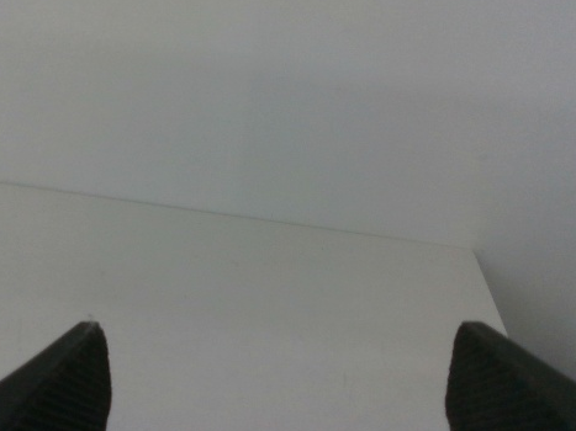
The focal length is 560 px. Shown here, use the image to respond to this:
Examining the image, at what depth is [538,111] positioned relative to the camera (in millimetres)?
573

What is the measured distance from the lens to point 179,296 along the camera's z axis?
0.503m

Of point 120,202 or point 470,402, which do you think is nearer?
point 470,402

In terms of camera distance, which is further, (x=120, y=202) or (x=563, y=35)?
(x=120, y=202)

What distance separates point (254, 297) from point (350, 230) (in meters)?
0.175

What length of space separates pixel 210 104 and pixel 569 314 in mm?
490

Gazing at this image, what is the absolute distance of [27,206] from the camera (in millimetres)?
591

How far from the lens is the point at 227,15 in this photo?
526 millimetres

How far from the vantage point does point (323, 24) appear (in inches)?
20.87

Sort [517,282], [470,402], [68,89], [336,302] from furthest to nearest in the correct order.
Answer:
[517,282], [68,89], [336,302], [470,402]

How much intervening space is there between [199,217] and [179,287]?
0.128 metres

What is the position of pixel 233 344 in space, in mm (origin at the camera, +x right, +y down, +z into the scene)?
(-45, 108, 462)

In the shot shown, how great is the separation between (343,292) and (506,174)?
21.8 centimetres

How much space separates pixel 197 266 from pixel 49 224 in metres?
0.167

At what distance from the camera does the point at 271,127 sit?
0.583 m

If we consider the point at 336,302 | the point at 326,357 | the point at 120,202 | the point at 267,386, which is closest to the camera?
the point at 267,386

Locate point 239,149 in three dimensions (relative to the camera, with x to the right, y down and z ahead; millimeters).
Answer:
(-52, -71, 597)

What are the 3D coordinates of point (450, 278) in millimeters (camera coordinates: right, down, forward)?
(168, 66, 596)

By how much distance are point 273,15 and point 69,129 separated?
0.252 m

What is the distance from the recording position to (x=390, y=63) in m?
0.550

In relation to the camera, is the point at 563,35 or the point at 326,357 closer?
the point at 326,357

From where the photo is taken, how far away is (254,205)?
63.3 cm

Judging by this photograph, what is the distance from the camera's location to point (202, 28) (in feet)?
1.747
